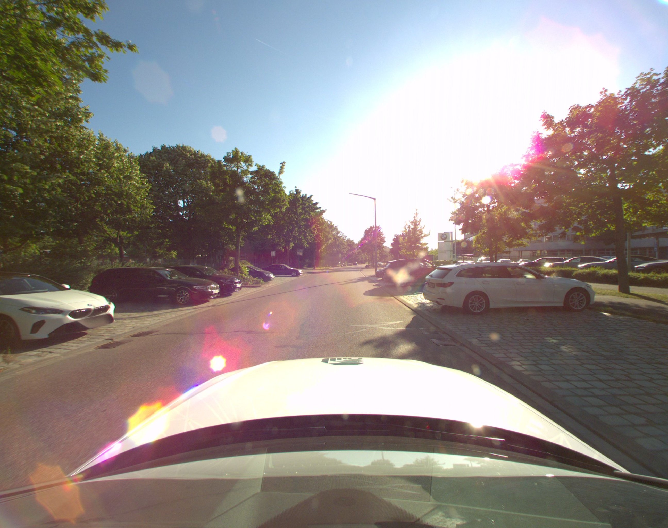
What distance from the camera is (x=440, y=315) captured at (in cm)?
687

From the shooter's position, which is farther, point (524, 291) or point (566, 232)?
point (566, 232)

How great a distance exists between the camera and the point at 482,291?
725 centimetres

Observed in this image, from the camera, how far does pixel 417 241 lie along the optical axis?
40.0m

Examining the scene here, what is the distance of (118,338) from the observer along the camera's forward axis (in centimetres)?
585

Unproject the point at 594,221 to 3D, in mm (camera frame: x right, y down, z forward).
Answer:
(10225, -1627, 10002)

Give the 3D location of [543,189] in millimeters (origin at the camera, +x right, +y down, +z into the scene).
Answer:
(8243, -2899, 10067)

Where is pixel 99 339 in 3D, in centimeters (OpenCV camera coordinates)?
(-543, 173, 567)

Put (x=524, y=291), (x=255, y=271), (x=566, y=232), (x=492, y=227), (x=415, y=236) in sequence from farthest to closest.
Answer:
1. (x=415, y=236)
2. (x=255, y=271)
3. (x=492, y=227)
4. (x=566, y=232)
5. (x=524, y=291)

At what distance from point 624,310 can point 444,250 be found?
108ft

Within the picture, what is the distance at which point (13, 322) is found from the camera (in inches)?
194

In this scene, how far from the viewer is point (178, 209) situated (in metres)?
26.3

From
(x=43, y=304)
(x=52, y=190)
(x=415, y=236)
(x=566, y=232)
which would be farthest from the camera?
(x=415, y=236)

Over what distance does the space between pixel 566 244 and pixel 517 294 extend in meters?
67.3

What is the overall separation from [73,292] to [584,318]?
41.5 feet

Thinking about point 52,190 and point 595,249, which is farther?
point 595,249

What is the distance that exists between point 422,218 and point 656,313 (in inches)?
1362

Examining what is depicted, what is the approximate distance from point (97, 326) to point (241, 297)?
22.7 ft

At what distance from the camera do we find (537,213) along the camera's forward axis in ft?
36.6

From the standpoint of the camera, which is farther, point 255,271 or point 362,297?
point 255,271

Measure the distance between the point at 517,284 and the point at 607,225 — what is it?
6586mm

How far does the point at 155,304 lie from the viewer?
400 inches

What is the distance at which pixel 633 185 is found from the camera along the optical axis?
26.4ft
